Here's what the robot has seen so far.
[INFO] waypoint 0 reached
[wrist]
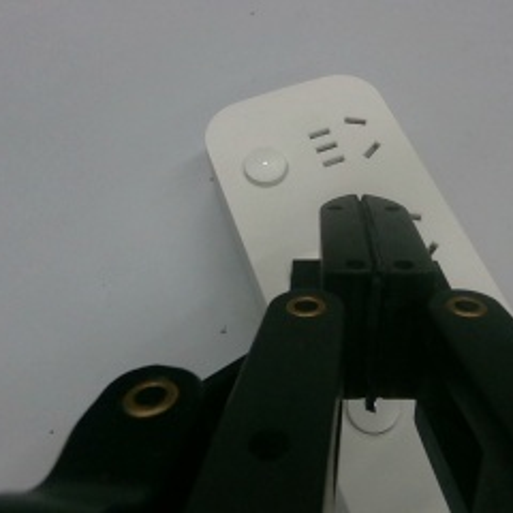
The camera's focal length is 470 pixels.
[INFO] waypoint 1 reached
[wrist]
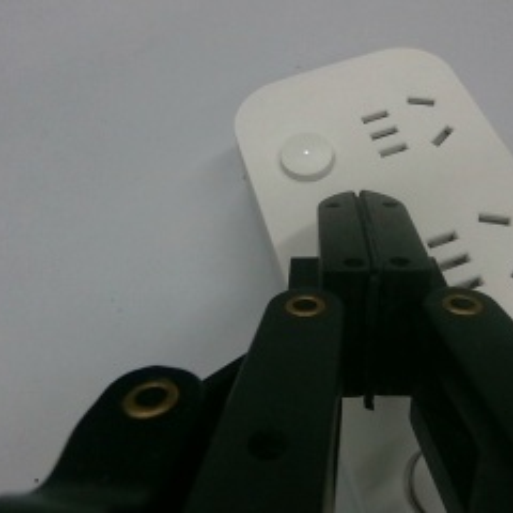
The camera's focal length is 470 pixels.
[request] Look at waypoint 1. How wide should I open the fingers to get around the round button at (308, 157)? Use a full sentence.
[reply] Side to side, the width of the round button at (308, 157) is about 1.4 cm.
